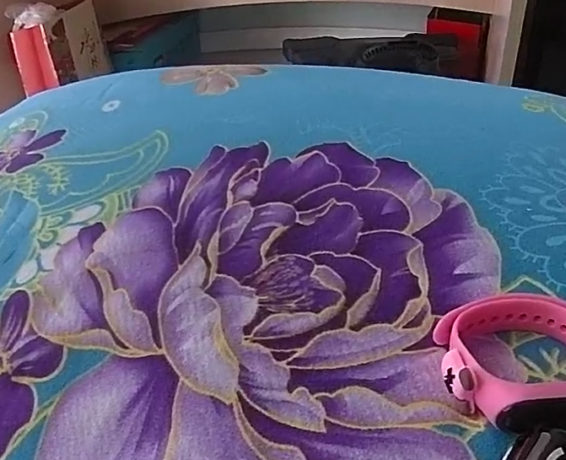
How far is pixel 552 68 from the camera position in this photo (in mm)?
1038

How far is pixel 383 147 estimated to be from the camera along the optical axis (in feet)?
0.858

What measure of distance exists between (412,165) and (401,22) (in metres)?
1.312

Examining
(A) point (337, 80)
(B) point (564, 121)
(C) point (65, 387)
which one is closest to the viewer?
(C) point (65, 387)

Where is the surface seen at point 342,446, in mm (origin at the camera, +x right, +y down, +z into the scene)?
(17, 63, 143)

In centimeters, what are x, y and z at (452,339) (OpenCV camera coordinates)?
(5.3, 3.4, 15.4)

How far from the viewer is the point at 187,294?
196 mm

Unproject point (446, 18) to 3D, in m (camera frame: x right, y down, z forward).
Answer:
(0.388, -0.584, 1.255)

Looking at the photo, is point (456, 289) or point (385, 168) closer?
point (456, 289)

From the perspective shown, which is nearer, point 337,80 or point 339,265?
point 339,265

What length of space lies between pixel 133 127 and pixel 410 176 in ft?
0.581

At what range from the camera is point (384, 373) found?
0.161m

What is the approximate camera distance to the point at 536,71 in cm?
106.9

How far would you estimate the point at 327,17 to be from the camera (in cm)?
147.4

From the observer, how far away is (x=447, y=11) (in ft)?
4.185

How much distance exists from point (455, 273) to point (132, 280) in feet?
0.421

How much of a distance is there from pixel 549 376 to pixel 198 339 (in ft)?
0.400

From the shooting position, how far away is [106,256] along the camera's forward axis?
22.1cm

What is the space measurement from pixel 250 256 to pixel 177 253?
1.25 inches

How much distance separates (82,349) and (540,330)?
16.9 centimetres

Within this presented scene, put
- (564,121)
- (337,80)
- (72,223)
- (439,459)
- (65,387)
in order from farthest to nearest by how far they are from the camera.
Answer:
(337,80)
(564,121)
(72,223)
(65,387)
(439,459)

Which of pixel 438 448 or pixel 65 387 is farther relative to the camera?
pixel 65 387

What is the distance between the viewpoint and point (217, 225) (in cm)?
22.6
